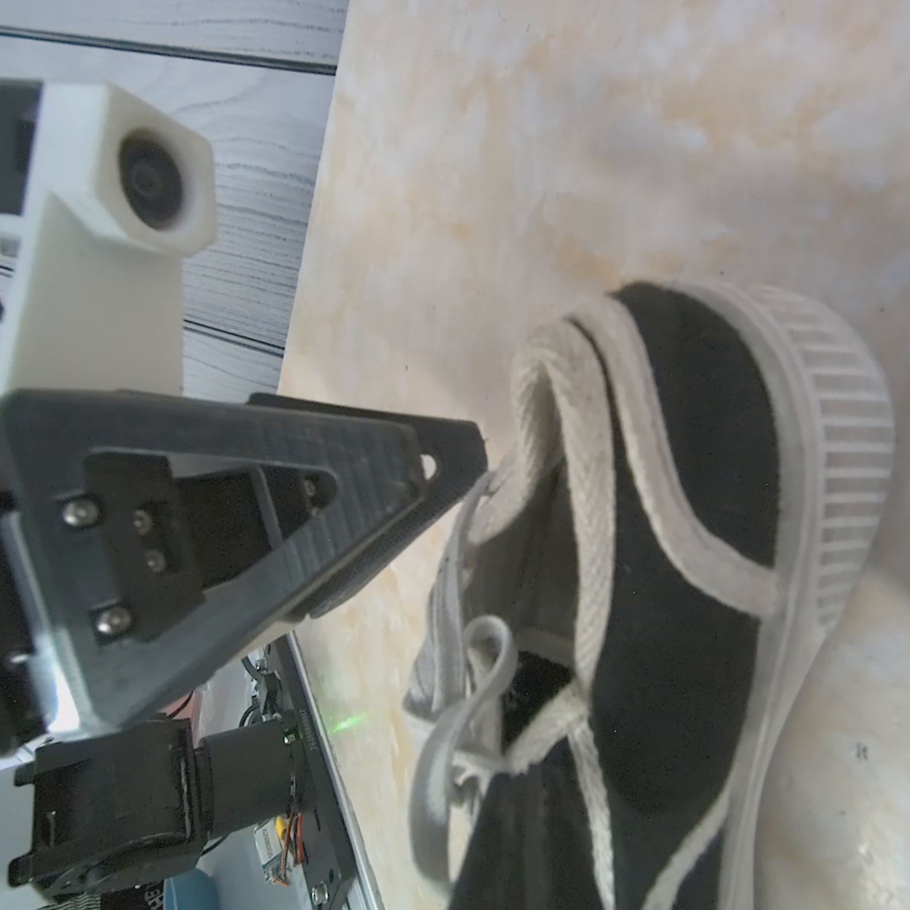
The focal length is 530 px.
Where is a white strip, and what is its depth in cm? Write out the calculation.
Pixel: (703, 554)
Edges: (578, 310), (747, 613)
Size in the image = sqrt((747 - 578)^2 + (613 - 310)^2) = 347 px
Real size: about 5.6 cm
Depth = focal length * real size / size in the image = 530 * 5.6 / 347 = 8.6 cm
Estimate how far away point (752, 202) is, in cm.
14.4
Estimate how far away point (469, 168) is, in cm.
24.6
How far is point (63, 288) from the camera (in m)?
0.115
